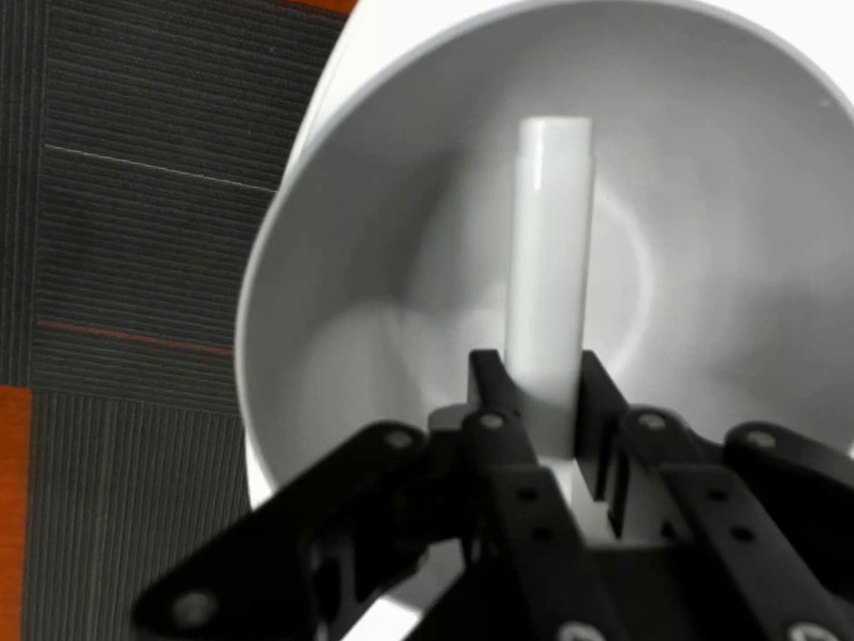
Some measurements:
(1) The length of the marker at (553, 241) is what in centimeters? Answer in a sentence.
Solution: The true length of the marker at (553, 241), not its pixel size, is 6.7 cm.
(2) Planning a pinch grasp on the marker at (553, 241): how wide is it in centimeters? Answer in a sentence.
Solution: The marker at (553, 241) is roughly 1.8 cm across.
(3) how far apart the bowl at (807, 215) and the marker at (553, 241)
I need it in centimeters. Answer in a sentence.
Solution: The real-world distance between the bowl at (807, 215) and the marker at (553, 241) is approximately 8.7 cm.
(4) Could you estimate how far the marker at (553, 241) is from the camera in centimeters? Answer in a sentence.
Solution: The estimated depth of the marker at (553, 241) from the camera is 14.4 cm.
